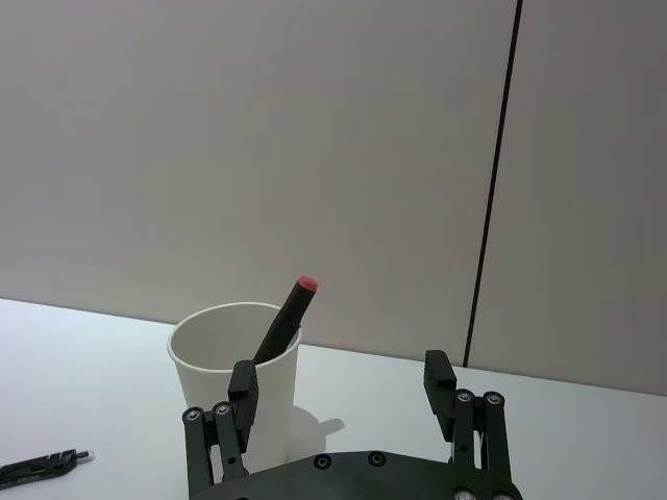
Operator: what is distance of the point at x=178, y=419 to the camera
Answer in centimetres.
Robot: ~34.7 centimetres
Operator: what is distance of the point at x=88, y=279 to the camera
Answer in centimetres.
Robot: ~49.5 centimetres
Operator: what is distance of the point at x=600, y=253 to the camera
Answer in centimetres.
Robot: ~34.6 centimetres
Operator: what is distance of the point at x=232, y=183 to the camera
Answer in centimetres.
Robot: ~40.7 centimetres
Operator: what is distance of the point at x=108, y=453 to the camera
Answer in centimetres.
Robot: ~31.4 centimetres
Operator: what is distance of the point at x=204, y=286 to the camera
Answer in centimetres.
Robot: ~46.1 centimetres
